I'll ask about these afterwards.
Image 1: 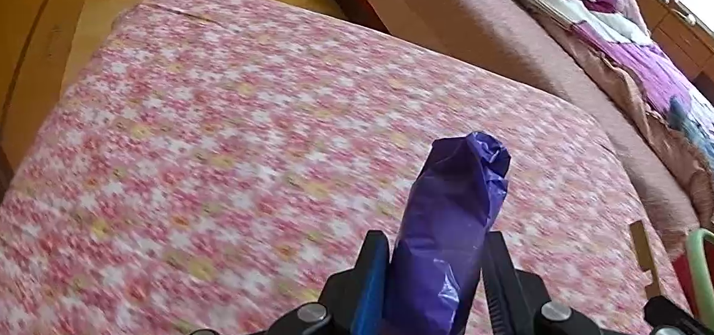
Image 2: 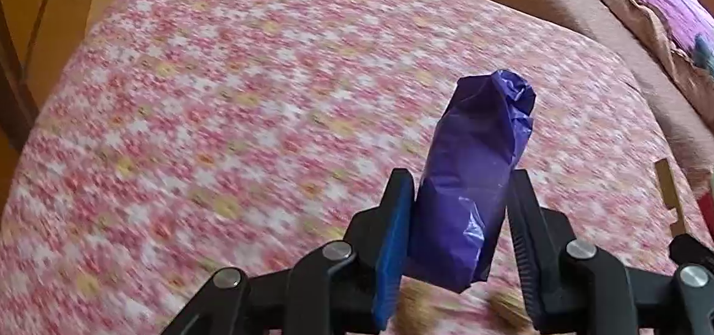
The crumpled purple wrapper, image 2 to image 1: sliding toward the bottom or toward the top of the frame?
Toward the bottom.
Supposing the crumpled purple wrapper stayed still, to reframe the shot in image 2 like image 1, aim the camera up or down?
Up.
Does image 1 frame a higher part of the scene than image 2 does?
Yes.
